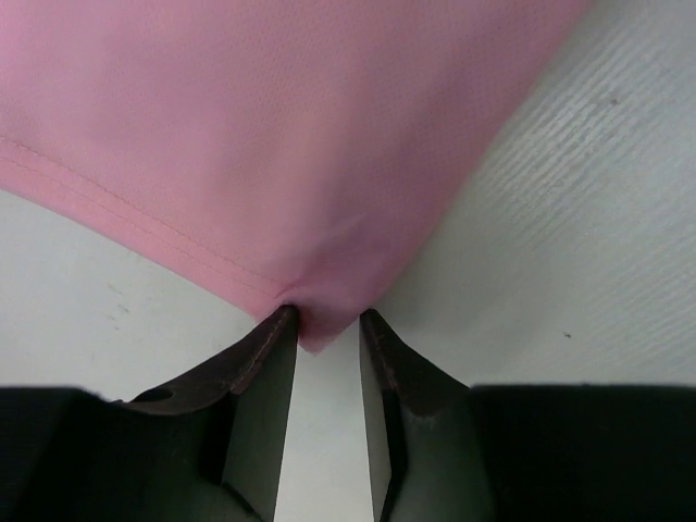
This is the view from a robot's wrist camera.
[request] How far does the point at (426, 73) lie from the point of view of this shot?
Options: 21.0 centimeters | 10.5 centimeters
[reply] 10.5 centimeters
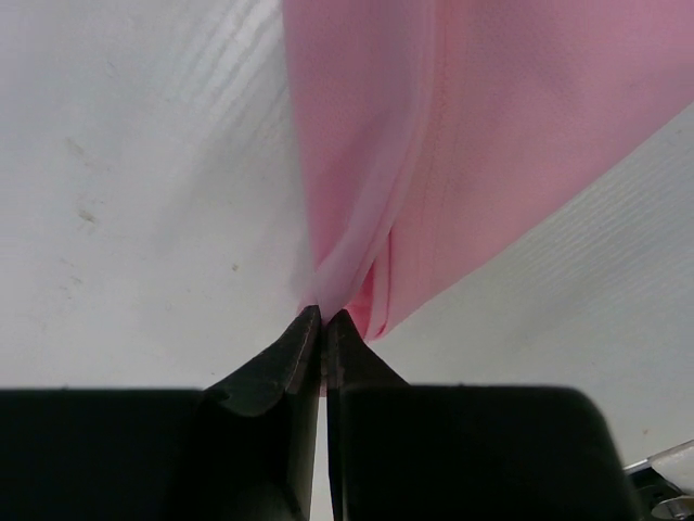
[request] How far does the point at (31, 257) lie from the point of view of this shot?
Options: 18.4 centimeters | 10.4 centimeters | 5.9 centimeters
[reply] 18.4 centimeters
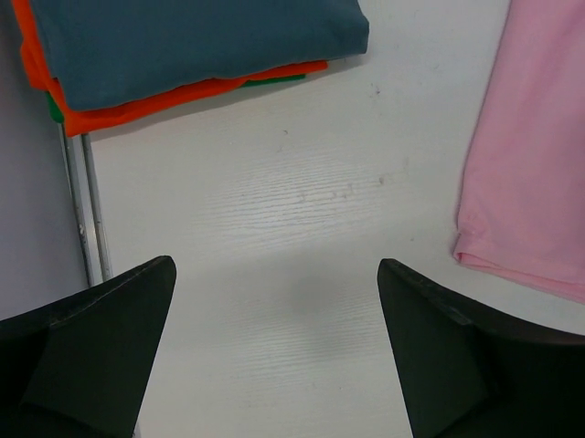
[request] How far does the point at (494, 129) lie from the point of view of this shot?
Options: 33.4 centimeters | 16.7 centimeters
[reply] 33.4 centimeters
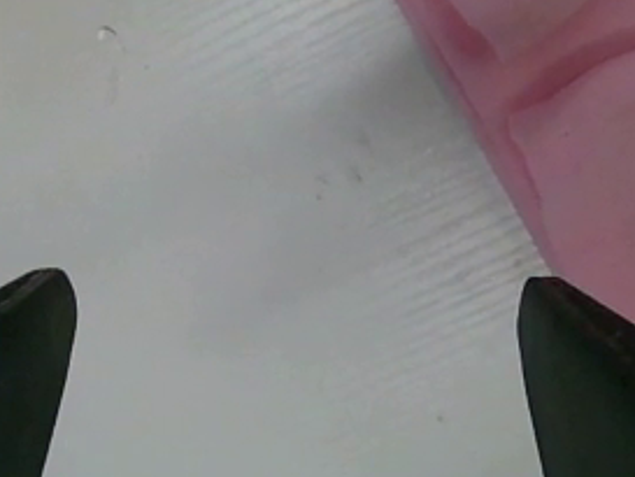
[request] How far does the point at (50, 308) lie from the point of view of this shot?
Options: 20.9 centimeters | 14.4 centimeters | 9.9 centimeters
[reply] 14.4 centimeters
